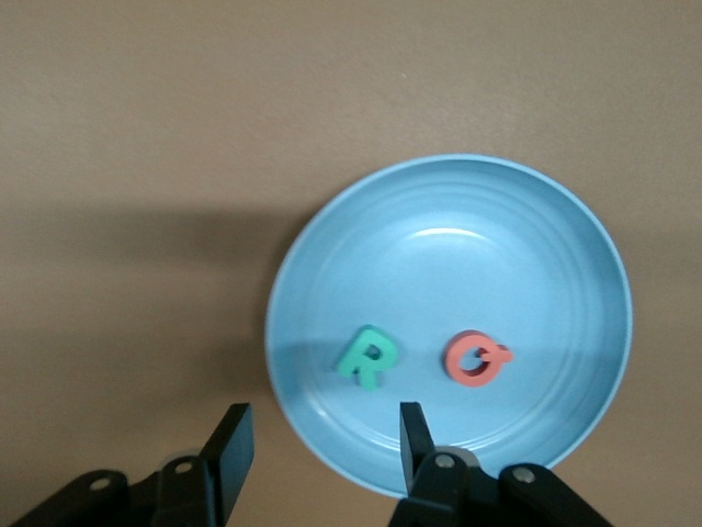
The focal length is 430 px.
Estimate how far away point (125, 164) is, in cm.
22.9
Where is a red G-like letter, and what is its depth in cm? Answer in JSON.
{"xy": [475, 358], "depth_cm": 24.9}
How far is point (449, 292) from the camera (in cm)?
24.4
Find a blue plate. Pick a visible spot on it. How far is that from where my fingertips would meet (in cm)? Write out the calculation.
Where the fingertips would meet: at (325, 419), depth ≈ 16.4 cm
Blue plate: at (461, 243), depth ≈ 23.9 cm
Forward = object depth − fingertip depth = 23.9 − 16.4 = 7.5 cm
Right of the fingertips ≈ 7.1 cm
Down from the fingertips ≈ -7.2 cm
Straight-line distance = √(forward² + right² + down²) = √(7.5² + 7.1² + (-7.2)²) = 12.6 cm
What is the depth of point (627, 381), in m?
0.261
